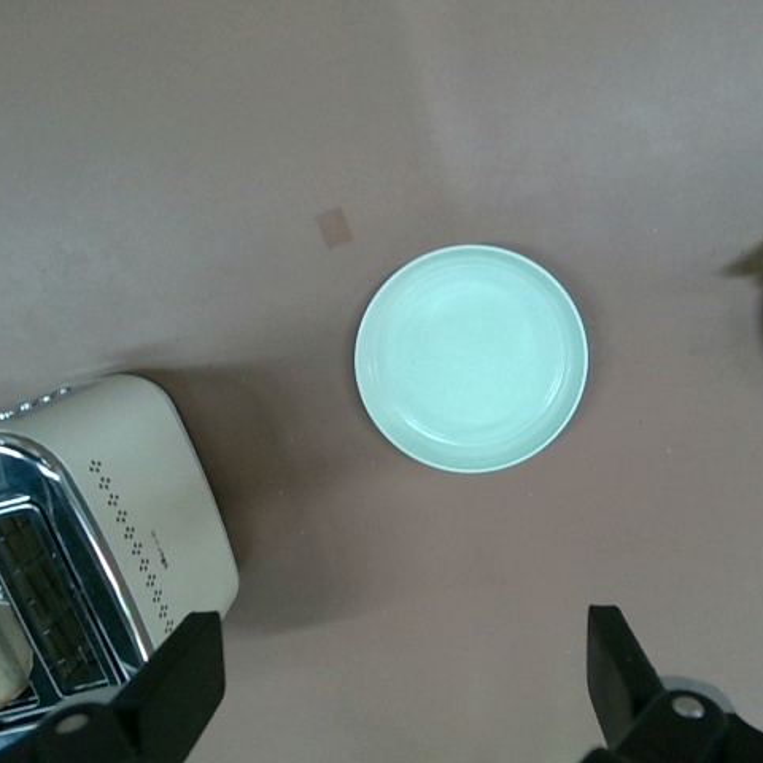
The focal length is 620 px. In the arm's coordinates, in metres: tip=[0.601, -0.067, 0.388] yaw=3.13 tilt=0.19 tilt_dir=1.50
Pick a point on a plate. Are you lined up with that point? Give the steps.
Plate: pixel (469, 342)
Going straight down, the gripper lands at: (440, 338)
Error right in the picture ~ 0.025 m
Error up in the picture ~ -0.005 m
Picture right, in the arm's axes = (cos(yaw), sin(yaw)) = (cos(3.13), sin(3.13)) = (-1.000, 0.012)
Picture up, in the arm's axes = (-sin(yaw), cos(yaw)) = (-0.012, -1.000)
Move = error right * picture right + error up * picture up = 0.025 * (-1.000, 0.012) + (-0.005) * (-0.012, -1.000) = (-0.025, 0.005) m
New position = tip + move = (0.601, -0.067) + (-0.025, 0.005) = (0.576, -0.062) m
Length of the move = sqrt((-0.025)**2 + 0.005**2) = 0.025 m
Lined up (within 0.02 m)? 0.025 >= 0.02, so no
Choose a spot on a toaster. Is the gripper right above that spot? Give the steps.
Toaster: pixel (73, 499)
Going straight down, the gripper lands at: (440, 338)
Error right in the picture ~ -0.234 m
Error up in the picture ~ -0.068 m
Picture right, in the arm's axes = (cos(yaw), sin(yaw)) = (cos(3.13), sin(3.13)) = (-1.000, 0.012)
Picture up, in the arm's axes = (-sin(yaw), cos(yaw)) = (-0.012, -1.000)
Move = error right * picture right + error up * picture up = -0.234 * (-1.000, 0.012) + (-0.068) * (-0.012, -1.000) = (0.235, 0.065) m
New position = tip + move = (0.601, -0.067) + (0.235, 0.065) = (0.836, -0.002) m
Length of the move = sqrt(0.235**2 + 0.065**2) = 0.244 m
Lined up (within 0.02 m)? 0.244 >= 0.02, so no
